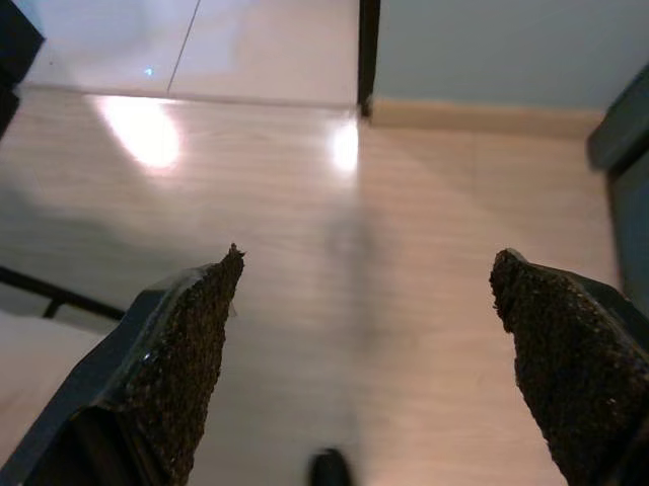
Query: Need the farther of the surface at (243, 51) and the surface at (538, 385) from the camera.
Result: surface at (243, 51)
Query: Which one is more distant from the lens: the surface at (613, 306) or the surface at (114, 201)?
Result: surface at (114, 201)
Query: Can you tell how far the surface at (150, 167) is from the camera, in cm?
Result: 88.9
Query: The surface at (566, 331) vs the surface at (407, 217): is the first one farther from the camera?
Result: no
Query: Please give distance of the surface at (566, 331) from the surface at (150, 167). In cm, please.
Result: 93.4
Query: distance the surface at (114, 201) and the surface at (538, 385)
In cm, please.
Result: 92.7
